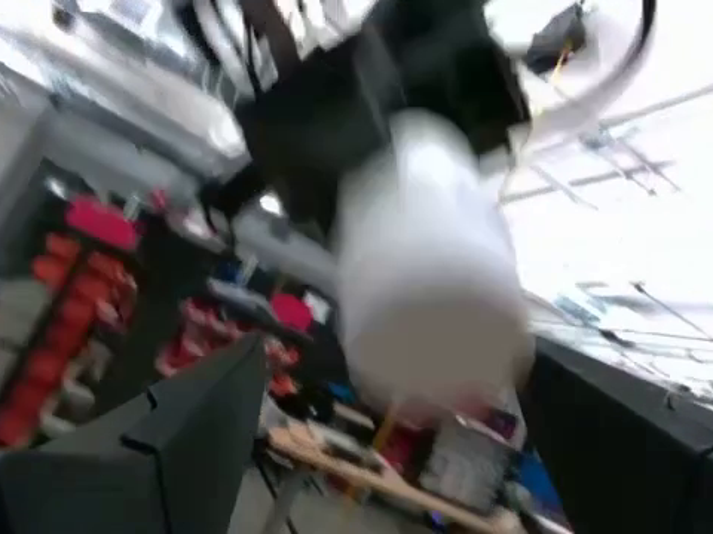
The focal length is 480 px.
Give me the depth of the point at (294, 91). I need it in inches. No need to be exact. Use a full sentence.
The z-distance from the camera to the point at (294, 91) is 7in.
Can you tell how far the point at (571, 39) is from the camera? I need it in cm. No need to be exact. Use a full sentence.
The point at (571, 39) is at a depth of 247cm.
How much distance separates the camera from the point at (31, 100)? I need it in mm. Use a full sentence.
Measured from the camera, the point at (31, 100) is 4443mm away.
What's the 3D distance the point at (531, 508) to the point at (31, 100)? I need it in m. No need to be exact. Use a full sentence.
A string stretched from the point at (531, 508) to the point at (31, 100) would measure 5.37m.
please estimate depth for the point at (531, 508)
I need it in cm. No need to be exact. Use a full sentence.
From where the picture was taken, the point at (531, 508) is about 279cm away.
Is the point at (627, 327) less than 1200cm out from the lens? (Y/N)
Y
